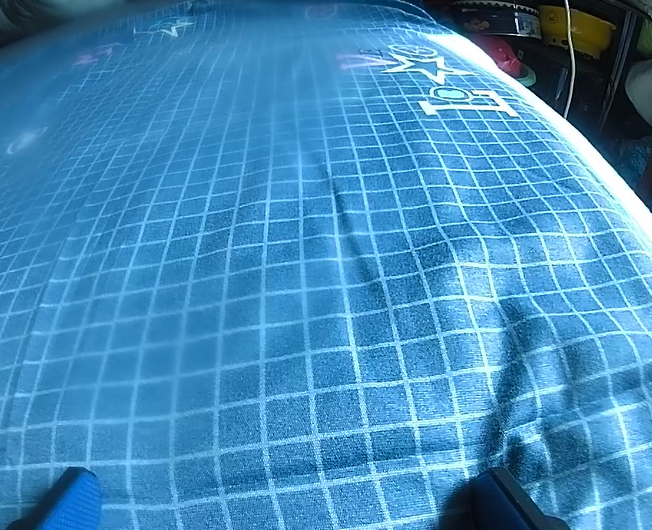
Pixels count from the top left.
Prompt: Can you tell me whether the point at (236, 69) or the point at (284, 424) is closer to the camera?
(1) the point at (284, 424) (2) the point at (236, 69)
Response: (1)

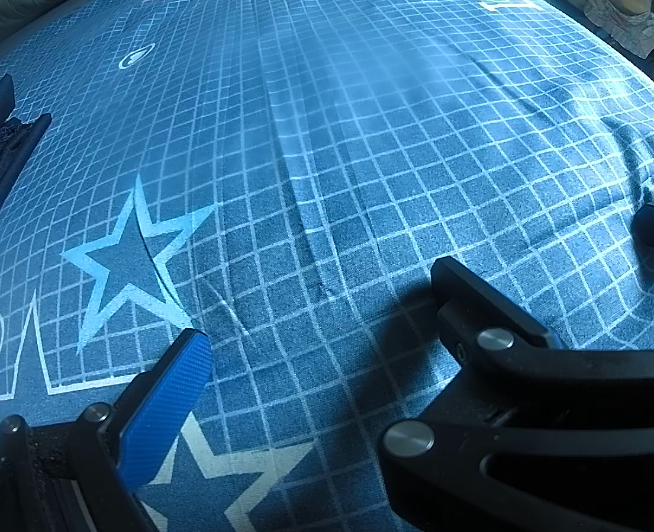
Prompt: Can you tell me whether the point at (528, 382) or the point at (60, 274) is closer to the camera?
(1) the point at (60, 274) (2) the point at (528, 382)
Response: (2)

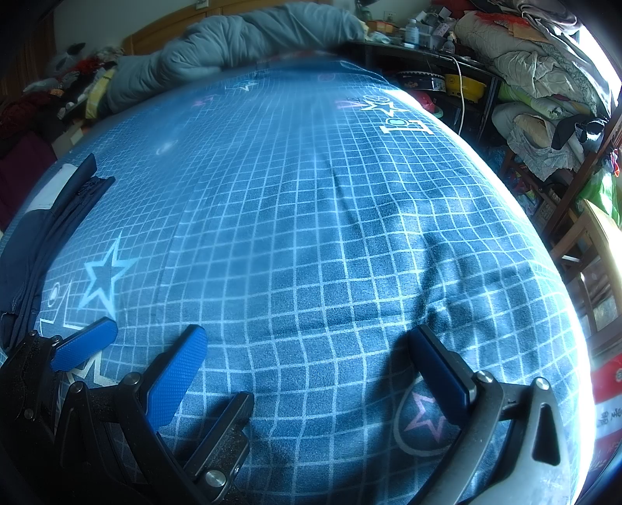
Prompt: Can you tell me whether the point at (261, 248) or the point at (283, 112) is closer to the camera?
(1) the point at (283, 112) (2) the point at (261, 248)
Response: (2)

